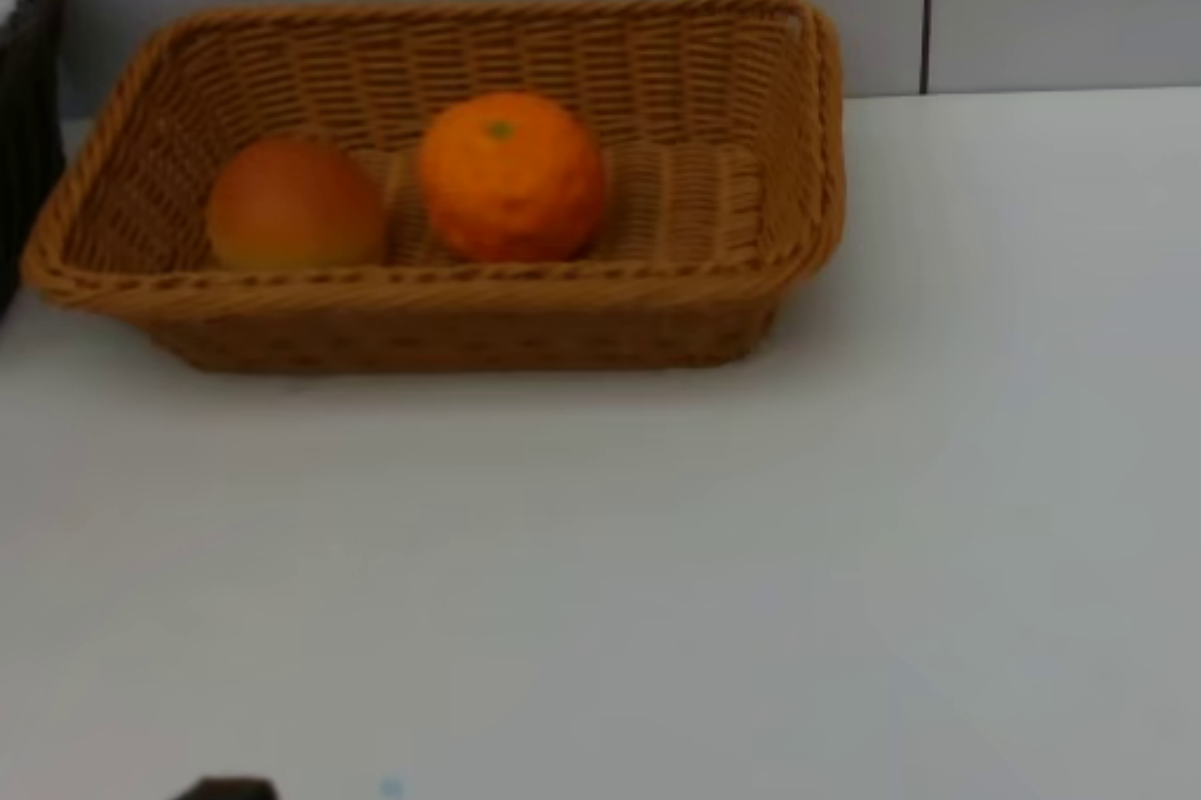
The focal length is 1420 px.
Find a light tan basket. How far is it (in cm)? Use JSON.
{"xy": [707, 165], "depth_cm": 65.0}
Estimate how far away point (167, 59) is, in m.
0.628
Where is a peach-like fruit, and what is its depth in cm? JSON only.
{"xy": [294, 207], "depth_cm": 55.1}
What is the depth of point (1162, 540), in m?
0.490
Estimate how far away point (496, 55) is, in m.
0.644
